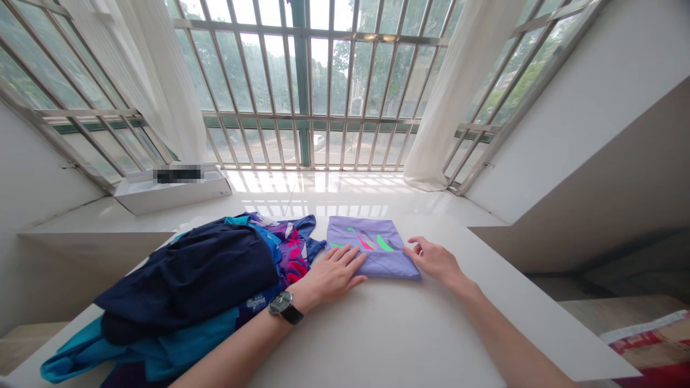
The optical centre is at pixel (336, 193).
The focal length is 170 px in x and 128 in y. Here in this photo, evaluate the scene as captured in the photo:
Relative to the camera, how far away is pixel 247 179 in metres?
1.232

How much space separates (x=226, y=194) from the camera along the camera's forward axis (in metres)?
0.830

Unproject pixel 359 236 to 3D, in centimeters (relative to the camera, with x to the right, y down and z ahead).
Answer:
(6.8, 16.8, 48.7)

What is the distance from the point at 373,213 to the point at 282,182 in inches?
34.25

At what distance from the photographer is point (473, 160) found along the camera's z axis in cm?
84.1

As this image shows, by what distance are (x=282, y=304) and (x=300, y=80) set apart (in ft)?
3.836

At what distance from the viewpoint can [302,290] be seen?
0.287 m

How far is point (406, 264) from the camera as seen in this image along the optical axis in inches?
15.34

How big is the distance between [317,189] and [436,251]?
105.4 cm

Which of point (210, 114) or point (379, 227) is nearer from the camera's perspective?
point (379, 227)

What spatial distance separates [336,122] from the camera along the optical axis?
996 millimetres

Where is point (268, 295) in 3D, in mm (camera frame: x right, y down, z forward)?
(-121, 242, 299)

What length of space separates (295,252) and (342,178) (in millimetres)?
892

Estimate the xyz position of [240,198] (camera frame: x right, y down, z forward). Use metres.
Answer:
(-0.840, 0.066, 1.461)

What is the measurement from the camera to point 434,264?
0.345 metres

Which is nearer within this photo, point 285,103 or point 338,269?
point 338,269

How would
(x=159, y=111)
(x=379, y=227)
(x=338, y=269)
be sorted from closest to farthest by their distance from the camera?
1. (x=338, y=269)
2. (x=379, y=227)
3. (x=159, y=111)

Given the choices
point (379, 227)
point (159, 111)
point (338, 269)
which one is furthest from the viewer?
point (159, 111)

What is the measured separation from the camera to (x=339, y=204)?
4.708 ft

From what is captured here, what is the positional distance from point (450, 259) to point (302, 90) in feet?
3.744

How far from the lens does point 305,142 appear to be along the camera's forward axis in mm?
1095

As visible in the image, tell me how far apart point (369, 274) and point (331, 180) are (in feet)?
3.117
